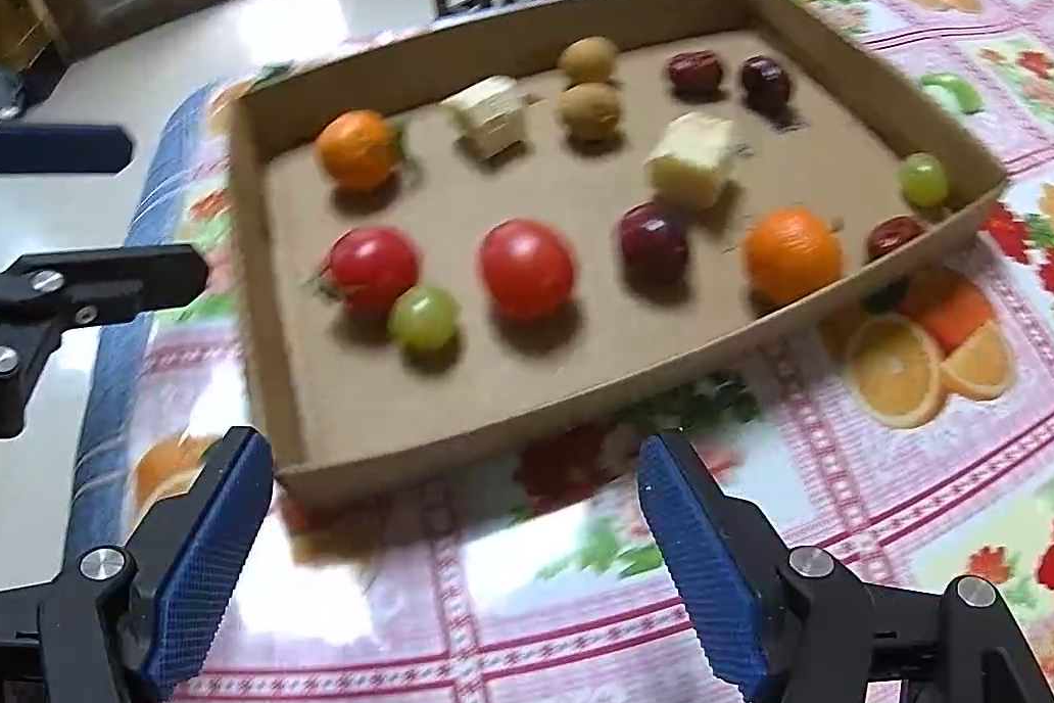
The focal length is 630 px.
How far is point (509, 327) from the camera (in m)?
0.21
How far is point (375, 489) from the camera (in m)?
0.17
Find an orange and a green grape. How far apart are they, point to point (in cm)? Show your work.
Orange: at (789, 256), depth: about 18.6 cm
Green grape: at (426, 312), depth: about 20.3 cm
Difference across the image: about 12.1 cm
Depth difference = 20.3 - 18.6 = 1.7 cm
Total distance = sqrt(difference across the image^2 + depth difference^2) = sqrt(12.1^2 + 1.7^2) = 12.2 cm
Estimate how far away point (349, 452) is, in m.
0.19
